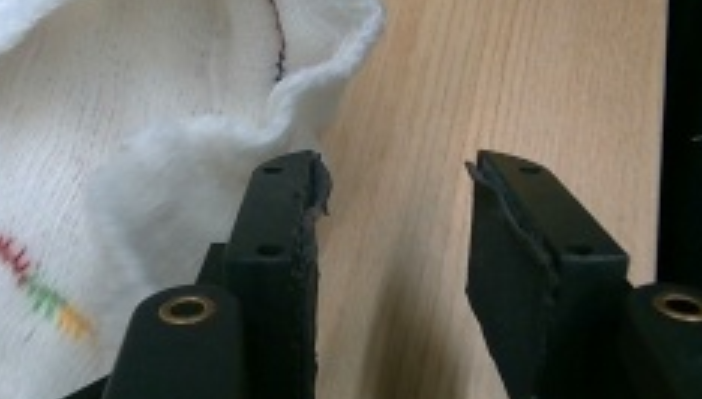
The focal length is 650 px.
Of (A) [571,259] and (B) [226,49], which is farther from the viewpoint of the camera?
(B) [226,49]

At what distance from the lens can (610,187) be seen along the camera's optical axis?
13.6cm

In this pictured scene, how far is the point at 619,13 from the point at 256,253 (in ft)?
0.399

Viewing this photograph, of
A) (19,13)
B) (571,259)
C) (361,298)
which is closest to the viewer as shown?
(571,259)

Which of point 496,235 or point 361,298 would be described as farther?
point 361,298

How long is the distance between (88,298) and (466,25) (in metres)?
0.101

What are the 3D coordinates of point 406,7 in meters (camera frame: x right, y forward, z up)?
(0.013, 0.153, 0.045)

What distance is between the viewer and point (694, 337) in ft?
0.215

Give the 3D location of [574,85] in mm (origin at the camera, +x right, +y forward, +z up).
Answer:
(50, 147, 26)

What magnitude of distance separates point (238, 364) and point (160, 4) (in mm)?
81

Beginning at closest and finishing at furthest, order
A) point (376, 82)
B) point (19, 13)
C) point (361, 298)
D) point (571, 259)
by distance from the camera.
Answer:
point (571, 259) < point (19, 13) < point (361, 298) < point (376, 82)

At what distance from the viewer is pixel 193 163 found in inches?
4.16

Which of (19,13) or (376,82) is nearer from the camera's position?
(19,13)

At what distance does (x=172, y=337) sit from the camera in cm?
6.7

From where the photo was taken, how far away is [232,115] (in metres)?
0.123

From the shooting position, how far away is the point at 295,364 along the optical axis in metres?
0.078

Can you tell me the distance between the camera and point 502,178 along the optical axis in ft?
0.308

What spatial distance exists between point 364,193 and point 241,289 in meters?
0.061

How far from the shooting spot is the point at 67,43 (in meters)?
0.129

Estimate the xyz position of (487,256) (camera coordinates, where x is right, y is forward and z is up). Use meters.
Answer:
(0.020, 0.094, -0.008)

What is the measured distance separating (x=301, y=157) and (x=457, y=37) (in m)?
0.066

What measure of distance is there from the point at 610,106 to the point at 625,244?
0.033 meters

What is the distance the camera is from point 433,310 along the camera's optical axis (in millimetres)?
123
